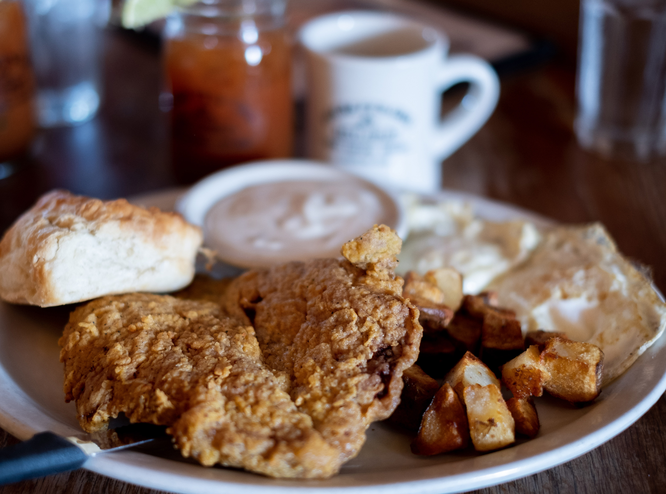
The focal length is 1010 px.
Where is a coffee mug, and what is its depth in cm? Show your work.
Position in the image: (389, 96)
Opposite edges: (299, 38), (465, 140)
Apparent size = √((465 − 299)² + (140 − 38)²) = 195 px
True size ≈ 12.1 cm
Distance = focal length × true size / apparent size = 1010 × 12.1 / 195 = 62.7 cm
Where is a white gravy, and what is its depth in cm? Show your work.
Position in the image: (293, 220)
Opposite edges: (205, 233), (393, 205)
Apparent size = √((393 − 205)² + (233 − 205)²) = 190 px
True size ≈ 10.4 cm
Distance = focal length × true size / apparent size = 1010 × 10.4 / 190 = 55.3 cm
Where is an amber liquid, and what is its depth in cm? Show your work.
Position in the image: (229, 102)
Opposite edges: (204, 175), (260, 32)
Apparent size = √((260 − 204)² + (175 − 32)²) = 154 px
True size ≈ 9.3 cm
Distance = focal length × true size / apparent size = 1010 × 9.3 / 154 = 61.0 cm
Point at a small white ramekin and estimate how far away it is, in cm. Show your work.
Position in the image: (270, 175)
Opposite edges: (180, 199), (391, 193)
Apparent size = √((391 − 180)² + (199 − 193)²) = 211 px
True size ≈ 12.3 cm
Distance = focal length × true size / apparent size = 1010 × 12.3 / 211 = 58.9 cm
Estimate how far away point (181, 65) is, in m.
0.60
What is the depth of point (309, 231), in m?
0.54
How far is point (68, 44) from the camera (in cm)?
71.0
